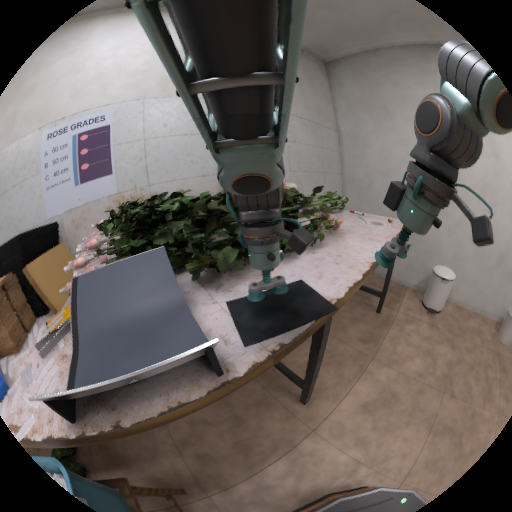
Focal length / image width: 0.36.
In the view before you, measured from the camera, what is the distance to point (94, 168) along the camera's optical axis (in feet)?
1.782

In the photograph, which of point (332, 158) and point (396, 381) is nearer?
point (396, 381)

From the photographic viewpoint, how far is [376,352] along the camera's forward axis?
0.903m

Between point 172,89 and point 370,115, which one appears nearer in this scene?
point 172,89

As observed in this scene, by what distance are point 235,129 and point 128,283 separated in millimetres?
398

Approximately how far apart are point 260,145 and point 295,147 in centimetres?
139.5

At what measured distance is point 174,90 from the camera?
2.079 ft

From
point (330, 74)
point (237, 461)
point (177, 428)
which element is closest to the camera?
point (237, 461)

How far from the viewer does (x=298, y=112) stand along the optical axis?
117.7 centimetres

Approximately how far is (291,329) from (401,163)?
1853 mm

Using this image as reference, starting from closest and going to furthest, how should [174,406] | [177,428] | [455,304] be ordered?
1. [174,406]
2. [177,428]
3. [455,304]

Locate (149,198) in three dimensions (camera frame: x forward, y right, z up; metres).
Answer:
(0.725, -0.501, 0.270)

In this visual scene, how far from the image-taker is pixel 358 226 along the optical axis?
0.841 m

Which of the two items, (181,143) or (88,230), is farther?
(181,143)

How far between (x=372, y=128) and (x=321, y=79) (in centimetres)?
79.6

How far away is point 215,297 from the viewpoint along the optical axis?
40.0 centimetres

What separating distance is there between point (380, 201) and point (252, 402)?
199.2cm

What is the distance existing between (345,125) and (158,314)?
222.3cm

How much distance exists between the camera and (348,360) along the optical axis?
913mm

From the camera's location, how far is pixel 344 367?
87.3cm

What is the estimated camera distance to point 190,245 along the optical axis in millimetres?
381

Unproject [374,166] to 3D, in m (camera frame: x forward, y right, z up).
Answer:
(1.400, 1.188, 0.898)

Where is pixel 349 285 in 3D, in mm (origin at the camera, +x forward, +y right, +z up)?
(383, 219, -69)
